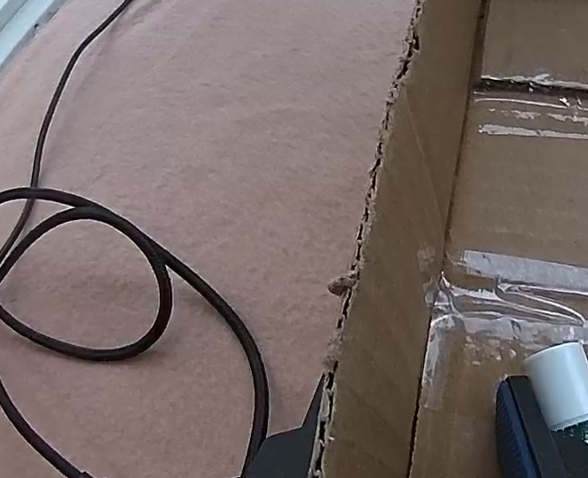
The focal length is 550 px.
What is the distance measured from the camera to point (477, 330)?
0.441ft

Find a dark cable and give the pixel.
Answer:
[68,262]

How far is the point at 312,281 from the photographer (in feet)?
0.530

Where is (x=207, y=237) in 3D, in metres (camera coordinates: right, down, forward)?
(-0.029, -0.001, 0.181)

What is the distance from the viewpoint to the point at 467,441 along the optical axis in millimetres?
121

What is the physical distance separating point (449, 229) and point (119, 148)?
0.141 m

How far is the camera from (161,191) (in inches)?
7.83

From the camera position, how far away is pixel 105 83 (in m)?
0.248

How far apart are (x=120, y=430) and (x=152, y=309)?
0.040m

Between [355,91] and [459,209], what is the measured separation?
68 millimetres

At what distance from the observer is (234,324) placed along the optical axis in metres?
0.159

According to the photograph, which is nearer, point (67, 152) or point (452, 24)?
point (452, 24)

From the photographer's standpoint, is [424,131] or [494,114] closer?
[424,131]

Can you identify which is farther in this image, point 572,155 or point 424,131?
point 572,155

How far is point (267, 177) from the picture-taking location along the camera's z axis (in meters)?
0.187

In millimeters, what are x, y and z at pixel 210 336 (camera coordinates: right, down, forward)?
(-26, 29, 162)

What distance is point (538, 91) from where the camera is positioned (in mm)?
168

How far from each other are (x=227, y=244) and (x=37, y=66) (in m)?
0.194
